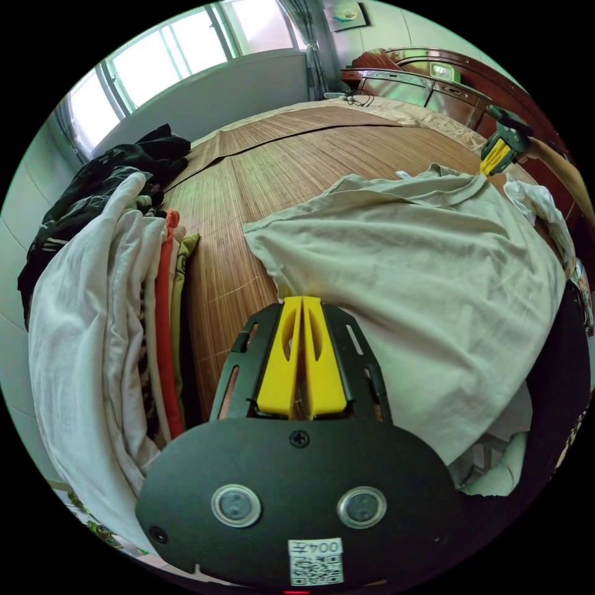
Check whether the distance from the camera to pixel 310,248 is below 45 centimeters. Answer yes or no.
yes
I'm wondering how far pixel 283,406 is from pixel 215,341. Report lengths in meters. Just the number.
0.170
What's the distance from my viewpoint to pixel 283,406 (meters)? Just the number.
0.060
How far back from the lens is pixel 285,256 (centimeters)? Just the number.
22.1
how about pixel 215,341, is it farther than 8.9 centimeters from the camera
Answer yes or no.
yes
